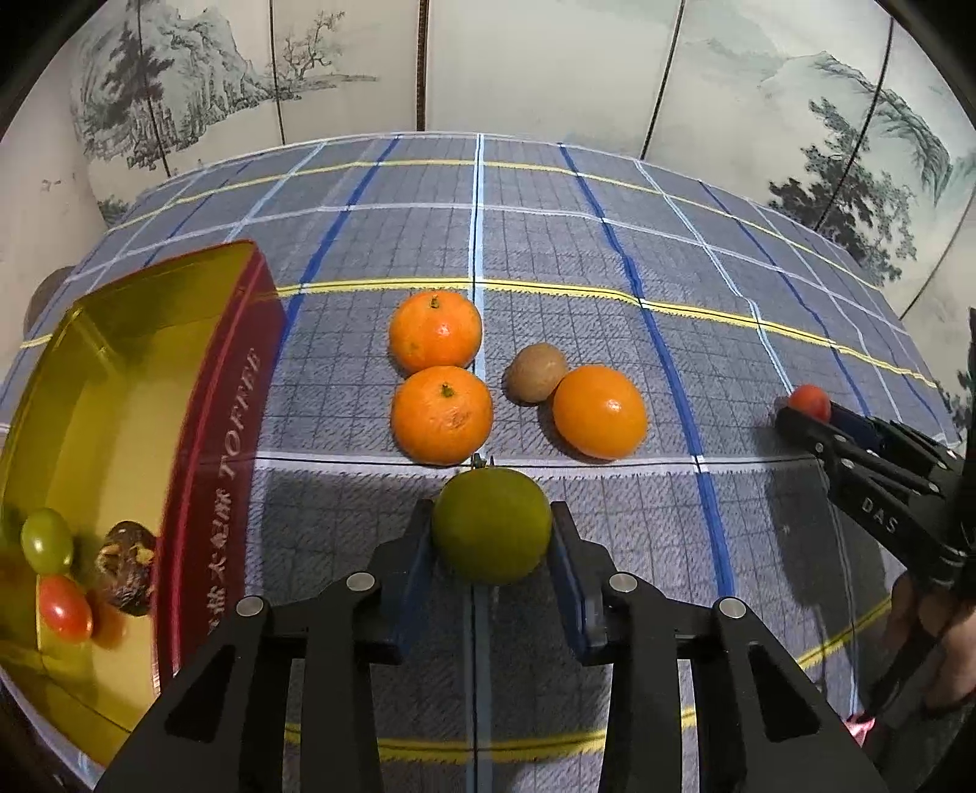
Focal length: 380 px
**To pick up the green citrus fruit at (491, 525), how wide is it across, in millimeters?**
Roughly 33mm.

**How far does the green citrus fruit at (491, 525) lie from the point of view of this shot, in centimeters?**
Roughly 9.6cm.

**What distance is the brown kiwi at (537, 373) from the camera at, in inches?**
Roughly 5.9in.

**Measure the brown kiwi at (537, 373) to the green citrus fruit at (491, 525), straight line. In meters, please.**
Roughly 0.073m.

